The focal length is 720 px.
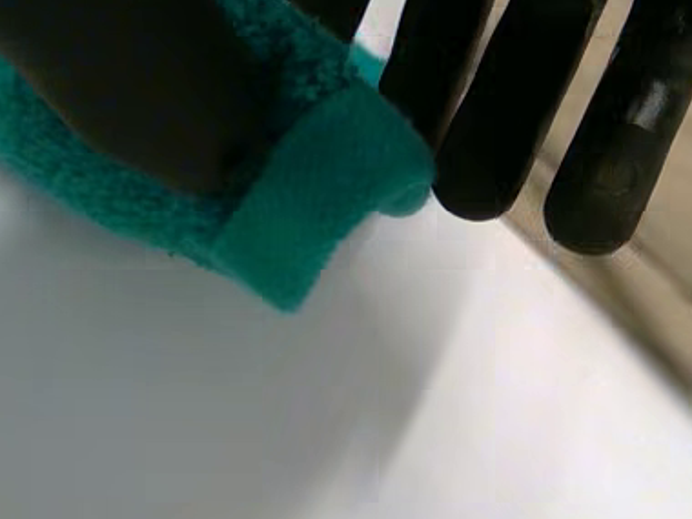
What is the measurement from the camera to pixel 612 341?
272mm

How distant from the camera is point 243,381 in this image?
17.6cm

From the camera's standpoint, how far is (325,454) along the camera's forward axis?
0.596 ft

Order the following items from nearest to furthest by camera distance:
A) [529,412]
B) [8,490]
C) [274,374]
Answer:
[8,490] < [274,374] < [529,412]

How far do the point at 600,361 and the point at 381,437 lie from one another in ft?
0.358

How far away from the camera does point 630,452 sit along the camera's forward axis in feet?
0.820

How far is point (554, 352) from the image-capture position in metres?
0.249

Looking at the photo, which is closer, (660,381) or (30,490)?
(30,490)

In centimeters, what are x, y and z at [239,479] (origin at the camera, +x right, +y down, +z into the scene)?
(-2.4, 5.0, 16.7)

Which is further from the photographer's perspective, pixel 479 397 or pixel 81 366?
pixel 479 397

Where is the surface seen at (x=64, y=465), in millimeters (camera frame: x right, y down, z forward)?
(-56, 41, 147)

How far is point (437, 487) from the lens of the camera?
0.646 feet

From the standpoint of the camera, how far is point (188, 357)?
17.0 cm

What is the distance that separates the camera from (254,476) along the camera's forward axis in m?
0.169

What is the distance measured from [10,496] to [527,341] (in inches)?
6.43

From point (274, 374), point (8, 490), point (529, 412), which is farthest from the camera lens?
point (529, 412)

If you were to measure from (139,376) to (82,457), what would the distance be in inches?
0.82

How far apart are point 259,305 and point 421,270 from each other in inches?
2.50

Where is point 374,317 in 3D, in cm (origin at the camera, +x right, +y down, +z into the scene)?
(0.8, 1.7, 20.8)

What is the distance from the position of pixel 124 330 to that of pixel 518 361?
13.0 cm

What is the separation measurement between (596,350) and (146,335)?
169mm

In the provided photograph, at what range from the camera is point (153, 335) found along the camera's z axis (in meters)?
0.167

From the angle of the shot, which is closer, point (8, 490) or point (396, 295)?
point (8, 490)
